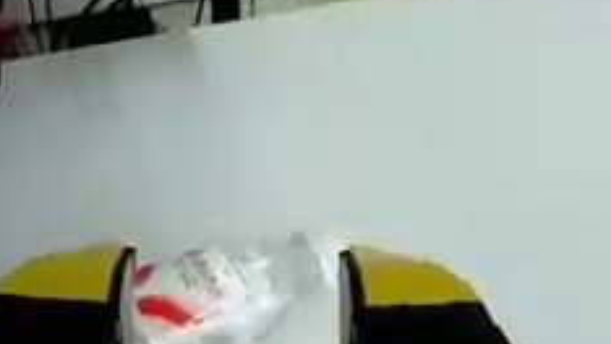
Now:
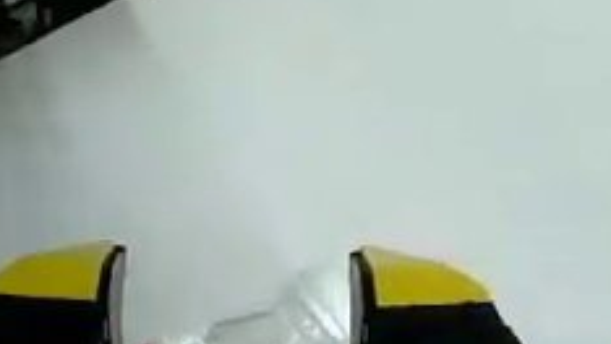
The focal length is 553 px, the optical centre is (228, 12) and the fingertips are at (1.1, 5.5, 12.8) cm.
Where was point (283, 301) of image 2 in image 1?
[289, 246]
